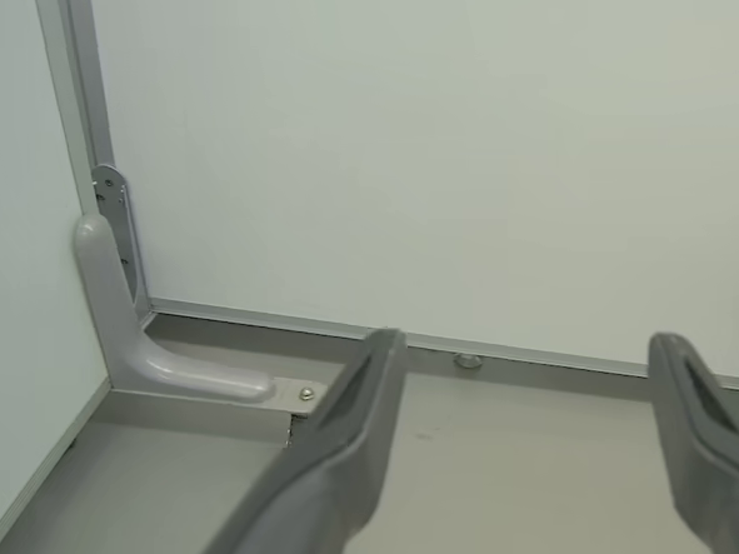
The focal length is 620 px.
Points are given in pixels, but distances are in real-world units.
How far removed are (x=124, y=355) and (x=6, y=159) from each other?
8.99 inches

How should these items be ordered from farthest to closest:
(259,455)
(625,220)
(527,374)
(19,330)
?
(527,374) → (259,455) → (625,220) → (19,330)

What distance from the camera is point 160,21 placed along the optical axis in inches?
24.17

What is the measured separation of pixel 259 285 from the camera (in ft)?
2.479

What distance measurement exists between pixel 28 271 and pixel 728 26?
629 millimetres

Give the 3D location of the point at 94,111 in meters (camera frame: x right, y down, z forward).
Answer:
(-0.259, -0.158, 0.665)

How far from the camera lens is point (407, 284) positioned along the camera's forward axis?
72.3cm

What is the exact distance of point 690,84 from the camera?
0.550 meters

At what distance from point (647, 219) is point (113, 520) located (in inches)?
24.51

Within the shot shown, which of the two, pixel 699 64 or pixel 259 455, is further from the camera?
pixel 259 455

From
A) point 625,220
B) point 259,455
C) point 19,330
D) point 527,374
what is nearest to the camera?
point 19,330

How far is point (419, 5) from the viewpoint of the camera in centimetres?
56.4

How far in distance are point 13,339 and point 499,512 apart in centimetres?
46.9

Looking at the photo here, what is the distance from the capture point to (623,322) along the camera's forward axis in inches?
27.57

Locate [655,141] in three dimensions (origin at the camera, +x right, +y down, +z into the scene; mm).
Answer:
(289, -140, 584)

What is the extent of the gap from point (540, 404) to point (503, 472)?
13.1 cm

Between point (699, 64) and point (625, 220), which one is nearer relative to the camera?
point (699, 64)

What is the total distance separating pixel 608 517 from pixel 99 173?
0.654 metres

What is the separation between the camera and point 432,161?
0.639 m

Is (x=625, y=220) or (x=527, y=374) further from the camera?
(x=527, y=374)

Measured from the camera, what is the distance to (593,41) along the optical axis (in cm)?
54.9

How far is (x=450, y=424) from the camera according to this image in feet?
2.442

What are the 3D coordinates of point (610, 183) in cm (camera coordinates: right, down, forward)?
(25.3, -10.1, 61.5)
